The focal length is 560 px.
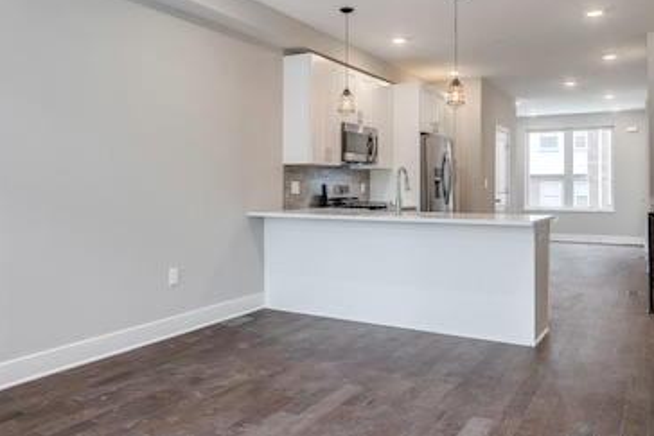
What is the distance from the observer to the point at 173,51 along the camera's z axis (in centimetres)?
418

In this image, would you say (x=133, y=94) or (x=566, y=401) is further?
(x=133, y=94)

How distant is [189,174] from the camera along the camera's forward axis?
4370 mm

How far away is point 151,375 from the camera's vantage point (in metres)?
3.41

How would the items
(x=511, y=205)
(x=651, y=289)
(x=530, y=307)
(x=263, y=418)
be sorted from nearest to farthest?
1. (x=263, y=418)
2. (x=530, y=307)
3. (x=651, y=289)
4. (x=511, y=205)

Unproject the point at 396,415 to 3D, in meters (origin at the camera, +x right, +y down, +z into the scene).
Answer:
(0.35, 0.98, 2.83)

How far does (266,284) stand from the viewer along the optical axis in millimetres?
5205

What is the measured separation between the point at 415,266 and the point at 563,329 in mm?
1276

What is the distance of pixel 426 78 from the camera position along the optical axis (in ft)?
26.2

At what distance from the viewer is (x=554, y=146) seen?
38.1ft

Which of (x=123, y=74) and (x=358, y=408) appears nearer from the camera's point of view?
(x=358, y=408)

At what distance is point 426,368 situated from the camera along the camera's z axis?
11.6ft

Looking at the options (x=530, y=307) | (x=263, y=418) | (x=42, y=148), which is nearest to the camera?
(x=263, y=418)

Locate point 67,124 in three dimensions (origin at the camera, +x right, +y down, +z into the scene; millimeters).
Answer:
(-1602, -580, 3453)

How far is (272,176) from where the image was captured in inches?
209

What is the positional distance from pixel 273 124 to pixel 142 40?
160 centimetres

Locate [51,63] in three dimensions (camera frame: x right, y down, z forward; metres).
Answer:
(-1.65, -0.93, 3.34)

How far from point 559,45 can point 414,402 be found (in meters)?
4.63

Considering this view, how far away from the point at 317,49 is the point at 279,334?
282cm

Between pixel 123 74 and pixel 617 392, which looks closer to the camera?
pixel 617 392

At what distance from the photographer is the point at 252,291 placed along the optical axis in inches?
200

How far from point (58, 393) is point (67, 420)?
0.40 meters

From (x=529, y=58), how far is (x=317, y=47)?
9.03 feet
